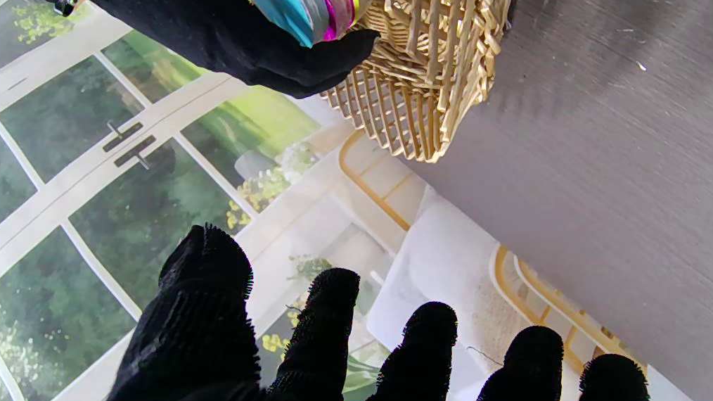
how far away is point (119, 72) from point (42, 80)
Give it in centimeters. Roughly is fine.
15 cm

Guess how far point (669, 163) is from the lens. Give it in centimeters. Roughly is fine.
20 cm

Less than 20 cm from the camera: is that where point (46, 347) is? Return a boolean.
false

Need depth of point (693, 307) from the camera. Give it in centimeters. Roughly is fine.
28 cm

